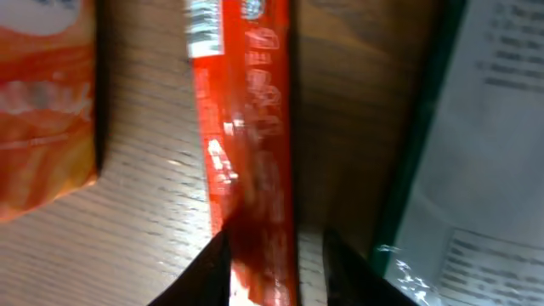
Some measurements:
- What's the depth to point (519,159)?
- Approximately 7.7 centimeters
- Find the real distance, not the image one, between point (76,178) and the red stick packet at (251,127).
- Approximately 6.1 centimeters
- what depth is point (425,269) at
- Approximately 8.7 centimeters
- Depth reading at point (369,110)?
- Approximately 8.8 centimeters
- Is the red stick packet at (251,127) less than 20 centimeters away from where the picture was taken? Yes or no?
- Yes
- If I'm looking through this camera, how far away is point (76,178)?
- Approximately 9.2 centimeters
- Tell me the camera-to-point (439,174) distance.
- Approximately 8.2 centimeters
